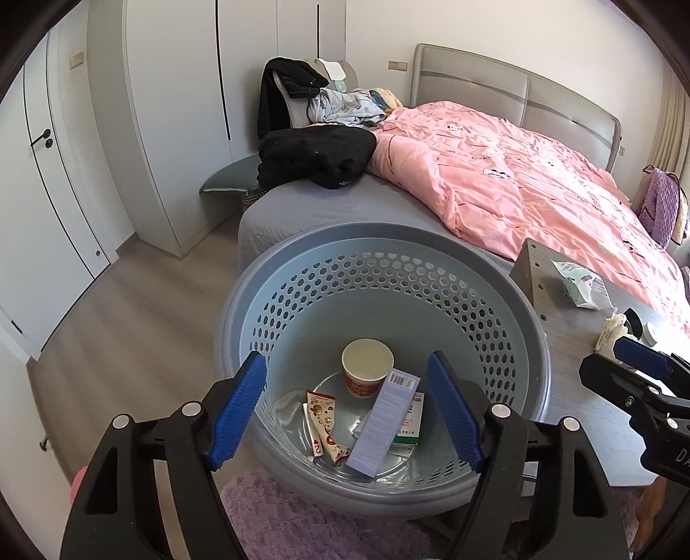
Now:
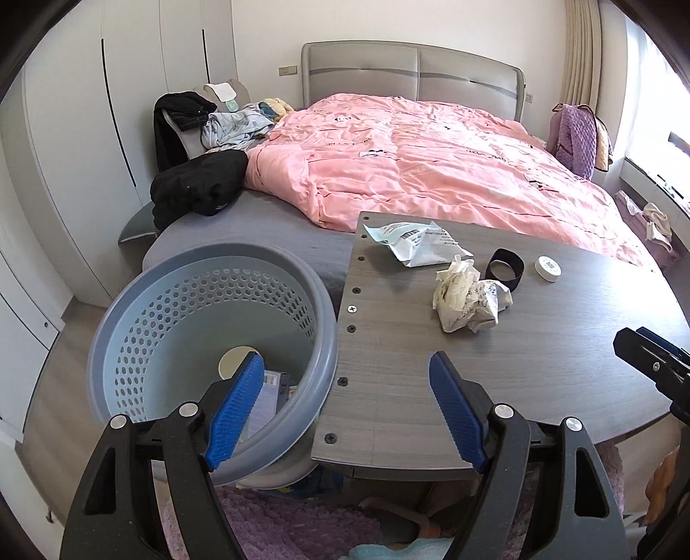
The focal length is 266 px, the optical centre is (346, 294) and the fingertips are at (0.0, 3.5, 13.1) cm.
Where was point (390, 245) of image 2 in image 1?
[572, 283]
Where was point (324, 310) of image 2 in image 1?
[542, 334]
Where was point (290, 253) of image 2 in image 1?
[491, 262]
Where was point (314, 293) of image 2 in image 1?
[529, 312]
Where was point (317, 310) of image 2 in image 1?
[536, 331]
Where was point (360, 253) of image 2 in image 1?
[539, 281]
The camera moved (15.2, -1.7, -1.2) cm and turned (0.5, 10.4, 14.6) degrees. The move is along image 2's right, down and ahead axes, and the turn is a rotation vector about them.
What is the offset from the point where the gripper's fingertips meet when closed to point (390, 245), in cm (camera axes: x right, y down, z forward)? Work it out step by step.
Same point in image 1: (572, 283)
Lens distortion: too large to triangulate
Depth ≈ 25.4 cm
Right of the camera = (x - centre x) * depth / focal length = (390 - 346) * 25.4 / 266 = 4.2 cm
Down from the camera = (y - centre y) * depth / focal length = (245 - 294) * 25.4 / 266 = -4.7 cm
From the fingertips = (right, down, depth) - fingertips = (4.2, -4.7, 25.4) - (0.0, 3.5, 13.1) = (4.2, -8.2, 12.3) cm
Would closing now pinch that exact spot? no
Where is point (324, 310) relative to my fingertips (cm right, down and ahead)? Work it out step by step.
Same point in image 1: (542, 334)
Lens distortion: too large to triangulate
Depth ≈ 21.7 cm
Right of the camera = (x - centre x) * depth / focal length = (324 - 346) * 21.7 / 266 = -1.8 cm
Down from the camera = (y - centre y) * depth / focal length = (310 - 294) * 21.7 / 266 = 1.3 cm
From the fingertips = (right, down, depth) - fingertips = (-1.8, 1.3, 21.7) - (0.0, 3.5, 13.1) = (-1.8, -2.2, 8.6) cm
Would closing now pinch that exact spot? no
